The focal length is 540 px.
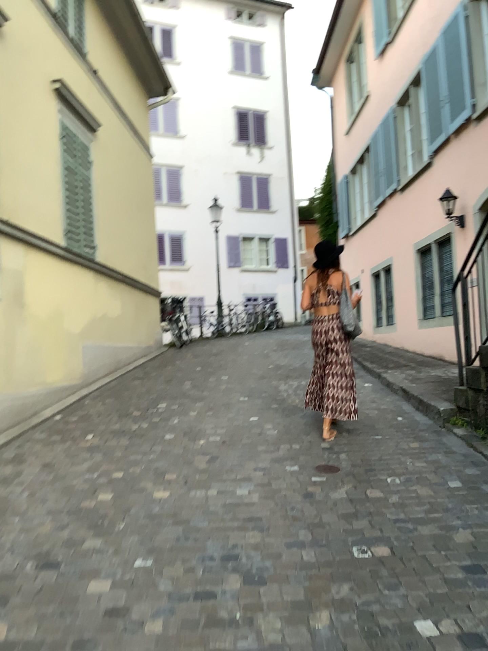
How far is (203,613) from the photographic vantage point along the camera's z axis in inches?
87.8

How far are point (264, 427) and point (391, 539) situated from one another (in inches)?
84.5

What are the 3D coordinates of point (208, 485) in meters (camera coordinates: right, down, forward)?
(-0.23, 1.09, 3.56)

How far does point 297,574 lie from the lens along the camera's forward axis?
2.50 metres

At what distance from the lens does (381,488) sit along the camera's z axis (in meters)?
3.45

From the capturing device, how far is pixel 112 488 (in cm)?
353

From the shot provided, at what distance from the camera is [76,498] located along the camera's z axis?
11.1 feet

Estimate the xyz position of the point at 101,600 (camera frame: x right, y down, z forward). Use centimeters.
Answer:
(-60, 120, 232)

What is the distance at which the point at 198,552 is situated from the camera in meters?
2.71

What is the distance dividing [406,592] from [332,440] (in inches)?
81.9

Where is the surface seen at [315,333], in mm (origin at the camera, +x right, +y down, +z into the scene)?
(633, 129, 4773)

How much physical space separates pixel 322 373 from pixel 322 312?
53cm

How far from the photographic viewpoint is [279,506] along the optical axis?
127 inches

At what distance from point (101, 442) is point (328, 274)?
93.0 inches

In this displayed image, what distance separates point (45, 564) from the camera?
2.61 m

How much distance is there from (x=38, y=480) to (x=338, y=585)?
7.33 ft

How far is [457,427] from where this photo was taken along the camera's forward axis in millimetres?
4609
